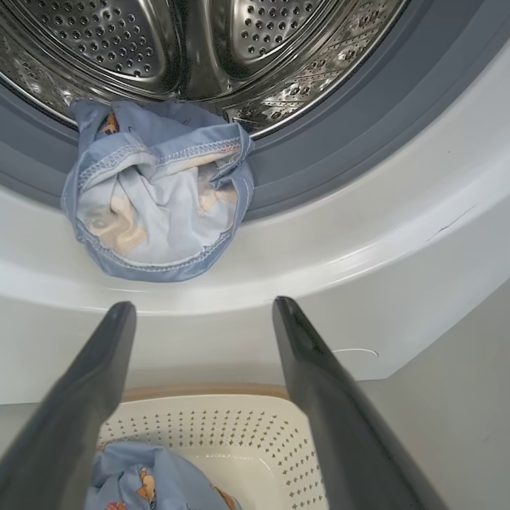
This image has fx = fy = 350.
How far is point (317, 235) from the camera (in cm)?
23.9
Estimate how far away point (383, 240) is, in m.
0.239
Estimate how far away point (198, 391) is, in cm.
31.8
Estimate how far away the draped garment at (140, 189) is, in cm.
18.9
